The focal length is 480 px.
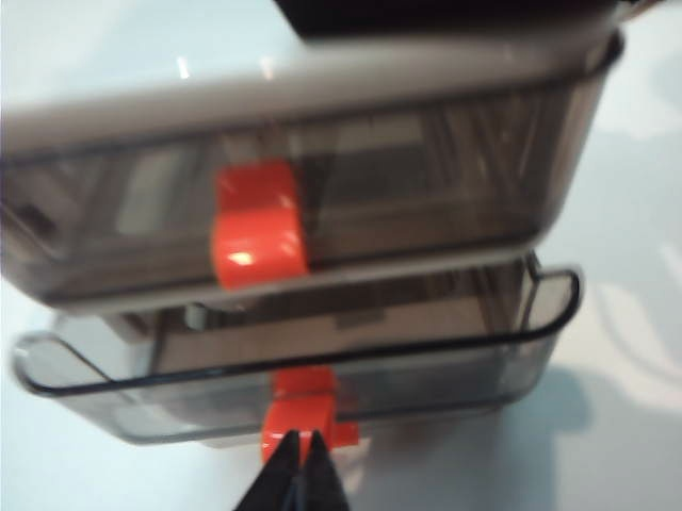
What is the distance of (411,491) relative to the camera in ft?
0.559

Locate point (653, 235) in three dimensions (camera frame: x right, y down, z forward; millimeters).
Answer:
(140, -10, 224)

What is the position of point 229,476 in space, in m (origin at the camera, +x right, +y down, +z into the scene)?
(-0.045, 0.082, 0.182)

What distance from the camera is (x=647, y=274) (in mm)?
213

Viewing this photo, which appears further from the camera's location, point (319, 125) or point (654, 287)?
point (654, 287)

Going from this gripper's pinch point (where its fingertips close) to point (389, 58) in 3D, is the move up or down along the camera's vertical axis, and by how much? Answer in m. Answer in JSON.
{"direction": "up", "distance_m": 0.071}

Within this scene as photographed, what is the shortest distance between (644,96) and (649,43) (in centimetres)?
6.1

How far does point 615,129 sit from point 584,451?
0.186m

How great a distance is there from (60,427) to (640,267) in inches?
10.20

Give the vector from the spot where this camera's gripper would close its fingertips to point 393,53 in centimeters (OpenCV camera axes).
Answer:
(1.6, -7.1, -1.5)

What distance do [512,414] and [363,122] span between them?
0.454 ft

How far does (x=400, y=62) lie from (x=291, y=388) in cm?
8.0

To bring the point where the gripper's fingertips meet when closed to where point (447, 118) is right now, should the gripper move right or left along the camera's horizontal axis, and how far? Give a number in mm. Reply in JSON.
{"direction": "right", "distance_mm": 27}

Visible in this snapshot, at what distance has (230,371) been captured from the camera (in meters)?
0.115

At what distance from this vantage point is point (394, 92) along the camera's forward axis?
84mm

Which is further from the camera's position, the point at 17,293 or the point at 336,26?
the point at 17,293

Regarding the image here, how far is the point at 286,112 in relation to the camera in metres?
0.086

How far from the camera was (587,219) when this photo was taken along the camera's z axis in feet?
0.774

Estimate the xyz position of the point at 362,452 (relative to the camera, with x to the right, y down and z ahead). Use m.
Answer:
(0.005, 0.073, 0.181)

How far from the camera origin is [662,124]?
0.270 metres

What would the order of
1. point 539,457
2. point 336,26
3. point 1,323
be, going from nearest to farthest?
point 336,26, point 539,457, point 1,323

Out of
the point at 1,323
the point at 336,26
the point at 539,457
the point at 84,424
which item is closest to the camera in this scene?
the point at 336,26

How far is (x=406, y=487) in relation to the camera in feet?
0.562

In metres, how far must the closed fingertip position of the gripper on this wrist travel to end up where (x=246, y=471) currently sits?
0.101

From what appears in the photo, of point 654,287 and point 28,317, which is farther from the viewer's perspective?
point 28,317

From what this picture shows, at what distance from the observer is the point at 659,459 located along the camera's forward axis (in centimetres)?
16.6

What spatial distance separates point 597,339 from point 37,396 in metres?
0.241
